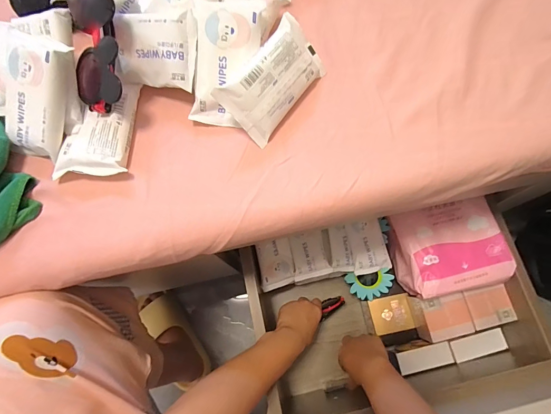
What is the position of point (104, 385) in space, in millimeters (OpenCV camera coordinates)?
(-171, 180, 310)

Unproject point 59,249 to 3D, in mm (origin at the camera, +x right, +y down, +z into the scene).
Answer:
(-202, 40, 295)

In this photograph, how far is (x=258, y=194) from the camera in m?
0.300

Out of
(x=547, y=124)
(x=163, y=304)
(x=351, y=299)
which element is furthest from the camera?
(x=163, y=304)

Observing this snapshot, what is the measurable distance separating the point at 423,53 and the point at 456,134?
0.334 feet

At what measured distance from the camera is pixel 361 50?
0.345 meters

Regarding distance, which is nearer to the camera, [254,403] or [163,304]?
[254,403]

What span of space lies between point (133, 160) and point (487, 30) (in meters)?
0.400

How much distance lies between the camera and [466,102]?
0.311 m

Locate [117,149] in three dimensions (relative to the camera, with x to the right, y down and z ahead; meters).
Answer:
(-0.151, -0.055, 0.302)

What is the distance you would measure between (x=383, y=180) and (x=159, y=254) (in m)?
0.231

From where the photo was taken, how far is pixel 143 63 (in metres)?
0.315

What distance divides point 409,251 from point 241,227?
30.8 cm

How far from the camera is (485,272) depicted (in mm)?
464

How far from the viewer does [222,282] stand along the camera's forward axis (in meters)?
0.731

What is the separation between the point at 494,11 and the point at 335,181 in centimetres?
26.7

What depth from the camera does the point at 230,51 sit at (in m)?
0.300

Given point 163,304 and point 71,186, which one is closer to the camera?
point 71,186

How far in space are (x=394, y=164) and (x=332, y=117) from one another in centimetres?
7.9

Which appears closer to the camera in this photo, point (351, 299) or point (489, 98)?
point (489, 98)

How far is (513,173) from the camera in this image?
312 millimetres

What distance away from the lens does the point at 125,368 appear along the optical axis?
343 mm

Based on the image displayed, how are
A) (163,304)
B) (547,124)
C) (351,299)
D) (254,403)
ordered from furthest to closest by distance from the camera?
(163,304) → (351,299) → (254,403) → (547,124)
